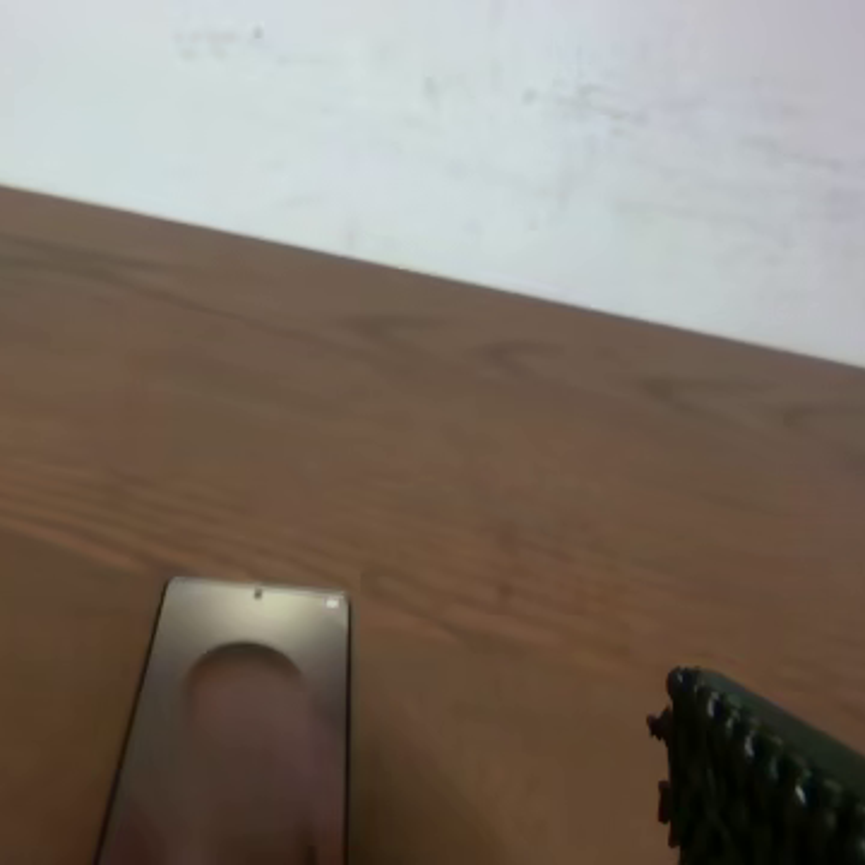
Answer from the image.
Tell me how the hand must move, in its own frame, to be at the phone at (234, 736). 3.3 centimetres left, 14.7 centimetres down, 13.1 centimetres forward
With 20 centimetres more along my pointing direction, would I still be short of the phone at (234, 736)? no
